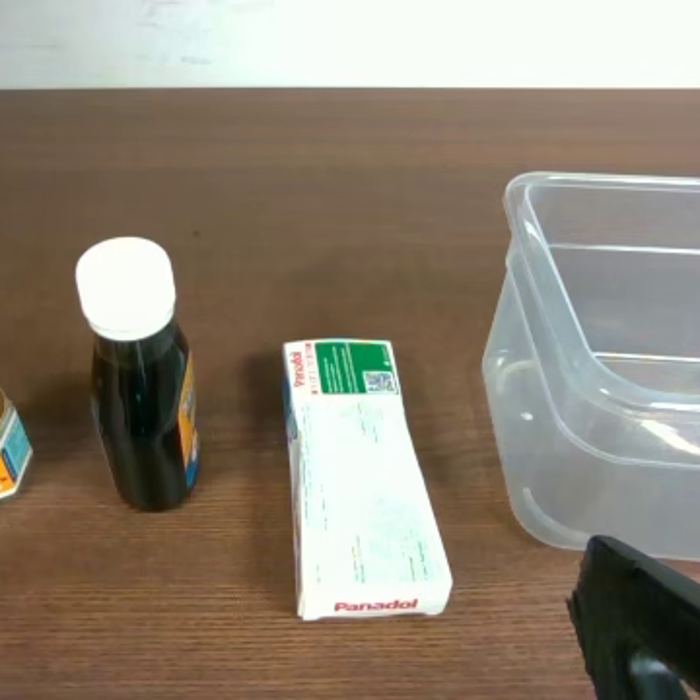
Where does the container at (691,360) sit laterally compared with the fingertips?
Compared with the fingertips, the container at (691,360) sits off to the side by 21.6 cm right.

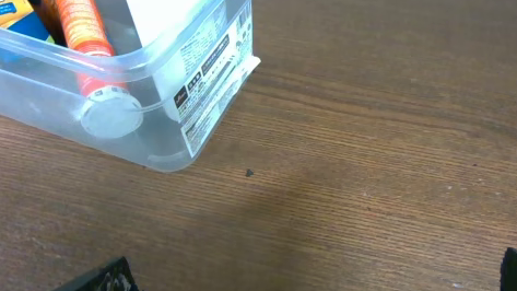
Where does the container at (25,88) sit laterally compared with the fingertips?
Compared with the fingertips, the container at (25,88) sits off to the side by 14.4 cm left.

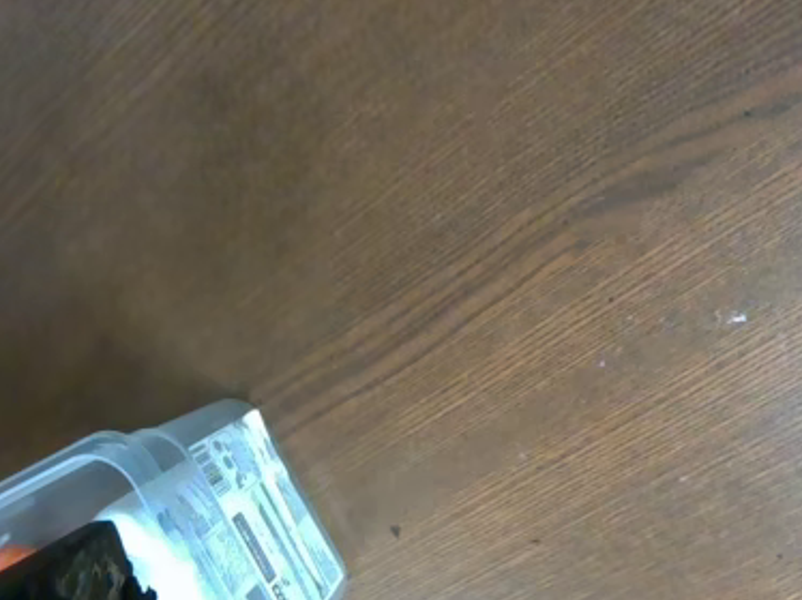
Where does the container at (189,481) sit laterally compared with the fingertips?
Compared with the fingertips, the container at (189,481) sits off to the side by 10.6 cm left.

